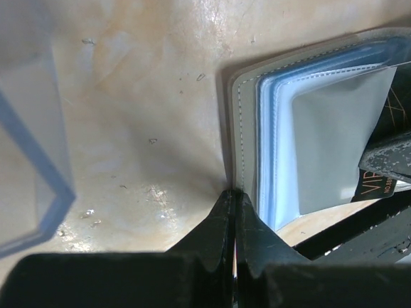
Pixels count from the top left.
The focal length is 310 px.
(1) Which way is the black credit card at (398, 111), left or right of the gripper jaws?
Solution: right
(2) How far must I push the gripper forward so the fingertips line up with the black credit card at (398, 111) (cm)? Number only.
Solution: 2.7
